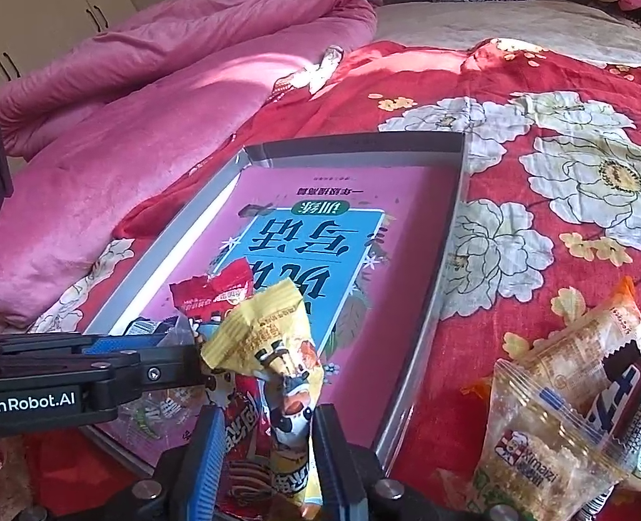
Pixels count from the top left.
Can the camera see the tray right now? Format: JSON -> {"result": true}
From the camera, how far is the surface at (114, 114)? Report lengths in meters. Format: JSON -> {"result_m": 0.538}
Given 0.07 m, is the yellow snack packet at (276, 355) nearer the camera than that? Format: JSON -> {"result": false}
